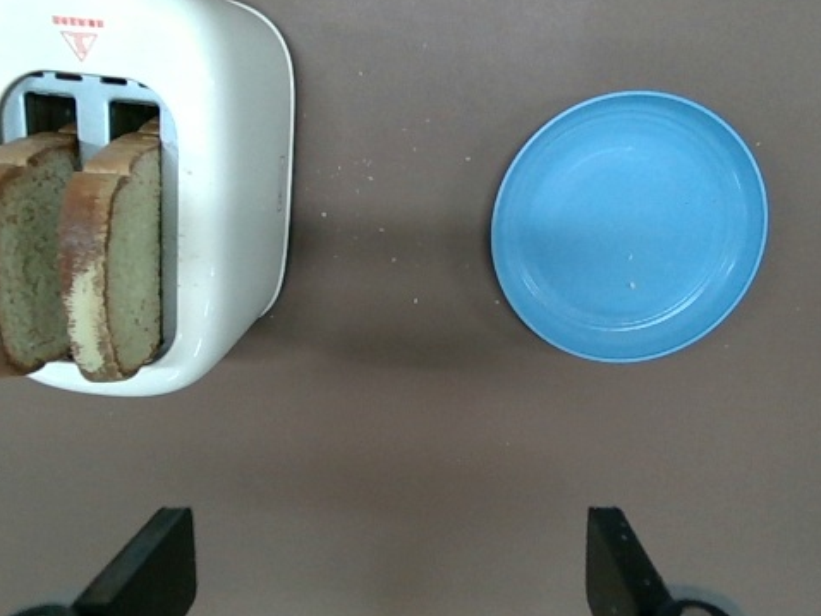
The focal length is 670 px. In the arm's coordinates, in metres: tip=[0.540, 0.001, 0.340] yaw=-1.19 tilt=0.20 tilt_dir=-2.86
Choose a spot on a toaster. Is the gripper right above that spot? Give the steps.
Toaster: pixel (103, 48)
Going straight down, the gripper lands at: (429, 222)
Offset right in the image ~ -0.147 m
Offset up in the image ~ 0.121 m
Image right, in the arm's axes = (cos(yaw), sin(yaw)) = (cos(-1.19), sin(-1.19)) = (0.372, -0.928)
Image up, in the arm's axes = (-sin(yaw), cos(yaw)) = (0.928, 0.372)
Move = offset right * image right + offset up * image up = -0.147 * (0.372, -0.928) + 0.121 * (0.928, 0.372) = (0.058, 0.181) m
Goal = tip + move = (0.540, 0.001) + (0.058, 0.181) = (0.598, 0.182) m
Length of the move = sqrt(0.058**2 + 0.181**2) = 0.190 m
Lined up (within 0.02 m)? 0.190 >= 0.02, so no
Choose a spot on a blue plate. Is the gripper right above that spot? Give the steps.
Blue plate: pixel (629, 227)
Going straight down, the gripper lands at: (429, 222)
Offset right in the image ~ 0.148 m
Offset up in the image ~ -0.004 m
Image right, in the arm's axes = (cos(yaw), sin(yaw)) = (cos(-1.19), sin(-1.19)) = (0.372, -0.928)
Image up, in the arm's axes = (-sin(yaw), cos(yaw)) = (0.928, 0.372)
Move = offset right * image right + offset up * image up = 0.148 * (0.372, -0.928) + (-0.004) * (0.928, 0.372) = (0.051, -0.139) m
Goal = tip + move = (0.540, 0.001) + (0.051, -0.139) = (0.591, -0.138) m
Length of the move = sqrt(0.051**2 + (-0.139)**2) = 0.148 m
Lined up (within 0.02 m)? 0.148 >= 0.02, so no
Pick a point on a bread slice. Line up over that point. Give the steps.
Bread slice: pixel (0, 201)
Going straight down, the gripper lands at: (429, 222)
Offset right in the image ~ -0.170 m
Offset up in the image ~ 0.059 m
Image right, in the arm's axes = (cos(yaw), sin(yaw)) = (cos(-1.19), sin(-1.19)) = (0.372, -0.928)
Image up, in the arm's axes = (-sin(yaw), cos(yaw)) = (0.928, 0.372)
Move = offset right * image right + offset up * image up = -0.170 * (0.372, -0.928) + 0.059 * (0.928, 0.372) = (-0.008, 0.180) m
Goal = tip + move = (0.540, 0.001) + (-0.008, 0.180) = (0.532, 0.181) m
Length of the move = sqrt((-0.008)**2 + 0.180**2) = 0.180 m
Lined up already (within 0.02 m)? 0.180 >= 0.02, so no
